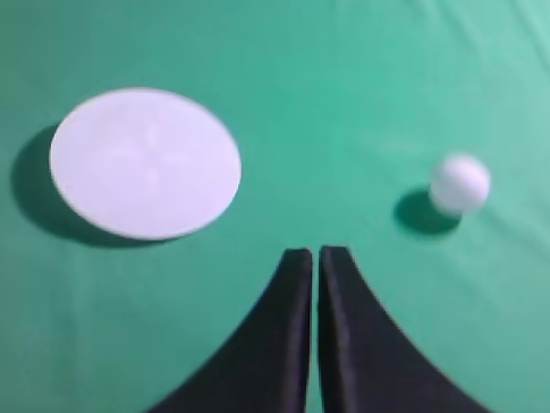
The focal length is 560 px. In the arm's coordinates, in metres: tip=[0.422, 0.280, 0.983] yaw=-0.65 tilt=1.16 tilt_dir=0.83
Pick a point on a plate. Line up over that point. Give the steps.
Plate: pixel (145, 165)
Where the gripper would land: below the picture
Offset right in the picture ≈ -0.075 m
Offset up in the picture ≈ 0.179 m
Picture right, in the arm's axes = (cos(yaw), sin(yaw)) = (cos(-0.65), sin(-0.65)) = (0.796, -0.605)
Picture up, in the arm's axes = (-sin(yaw), cos(yaw)) = (0.605, 0.796)
Move = offset right · picture right + offset up · picture up = -0.075 · (0.796, -0.605) + 0.179 · (0.605, 0.796) = (0.049, 0.188) m
Target = tip + move = (0.422, 0.280) + (0.049, 0.188) = (0.471, 0.468) m
Length of the move = √(0.049² + 0.188²) = 0.194 m
Lined up already (within 0.02 m)? 0.194 ≥ 0.02, so no
